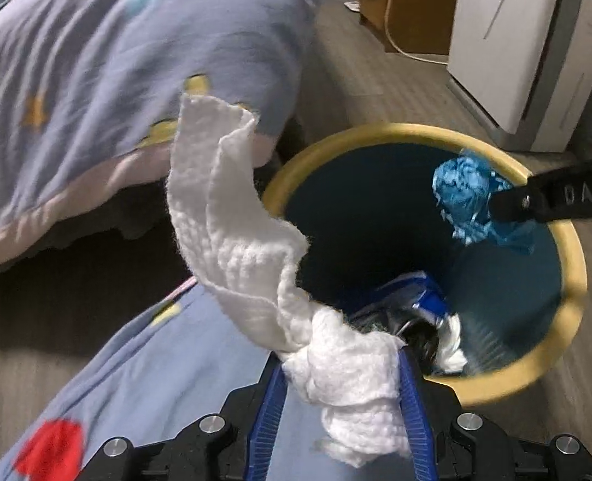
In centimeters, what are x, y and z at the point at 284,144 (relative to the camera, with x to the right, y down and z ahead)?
(-1.5, -11.1, 37.6)

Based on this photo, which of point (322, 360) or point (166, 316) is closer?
point (322, 360)

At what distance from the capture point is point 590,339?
0.380 metres

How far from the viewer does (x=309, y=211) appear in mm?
300

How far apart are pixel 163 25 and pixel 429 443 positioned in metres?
0.256

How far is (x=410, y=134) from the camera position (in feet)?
0.996

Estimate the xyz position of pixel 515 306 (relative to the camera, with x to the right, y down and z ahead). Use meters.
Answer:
(0.219, 0.063, 0.281)

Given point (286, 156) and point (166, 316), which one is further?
point (286, 156)

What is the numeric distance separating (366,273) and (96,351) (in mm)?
462

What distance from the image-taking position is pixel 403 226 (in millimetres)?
380

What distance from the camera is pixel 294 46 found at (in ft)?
0.653

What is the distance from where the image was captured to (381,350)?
0.330 feet

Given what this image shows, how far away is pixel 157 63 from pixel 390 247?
1.066ft

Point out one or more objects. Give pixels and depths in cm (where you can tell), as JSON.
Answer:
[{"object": "bed", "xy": [70, 52]}, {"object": "white paper towel", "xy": [246, 244], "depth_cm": 10.0}, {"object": "cartoon-print blanket", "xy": [125, 380], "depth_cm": 20.6}]

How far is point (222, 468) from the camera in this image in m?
0.061

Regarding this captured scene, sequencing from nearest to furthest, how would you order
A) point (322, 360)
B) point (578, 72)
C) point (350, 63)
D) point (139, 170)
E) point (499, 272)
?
point (322, 360), point (139, 170), point (499, 272), point (578, 72), point (350, 63)

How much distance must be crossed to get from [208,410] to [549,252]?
0.290m

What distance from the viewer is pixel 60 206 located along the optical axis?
0.901ft
